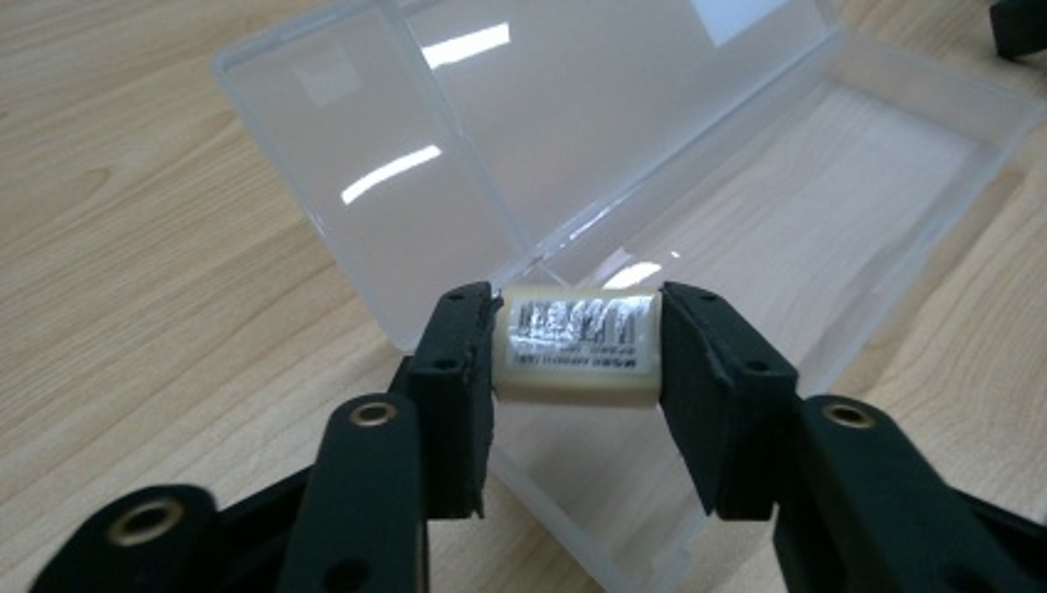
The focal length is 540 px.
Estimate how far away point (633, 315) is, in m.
0.095
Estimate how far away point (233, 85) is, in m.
0.103
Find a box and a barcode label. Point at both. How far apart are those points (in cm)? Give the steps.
Box: pixel (700, 142), depth ≈ 18.2 cm
Barcode label: pixel (591, 334), depth ≈ 9.4 cm
Difference in the image plane ≈ 7.6 cm
Depth difference = 18.2 - 9.4 = 8.8 cm
Straight-line distance = sqrt(difference in the image plane^2 + depth difference^2) = sqrt(7.6^2 + 8.8^2) = 11.6 cm
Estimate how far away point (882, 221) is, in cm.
17.4
